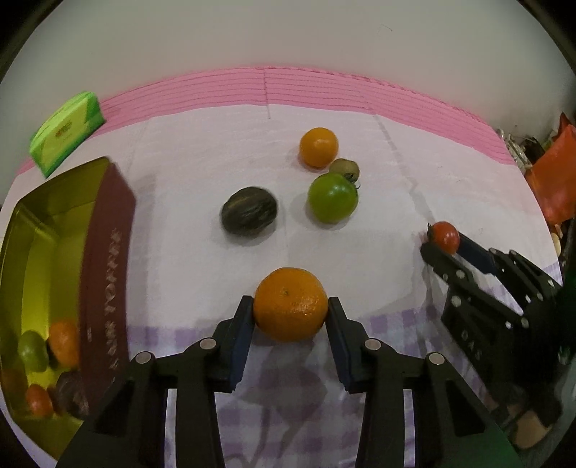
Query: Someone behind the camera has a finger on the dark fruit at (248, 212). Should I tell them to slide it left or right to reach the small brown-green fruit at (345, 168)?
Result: right
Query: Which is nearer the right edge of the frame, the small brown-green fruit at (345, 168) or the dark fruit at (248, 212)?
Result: the small brown-green fruit
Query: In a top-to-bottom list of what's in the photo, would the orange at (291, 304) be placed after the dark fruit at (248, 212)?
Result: yes
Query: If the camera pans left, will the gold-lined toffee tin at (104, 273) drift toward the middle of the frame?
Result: yes
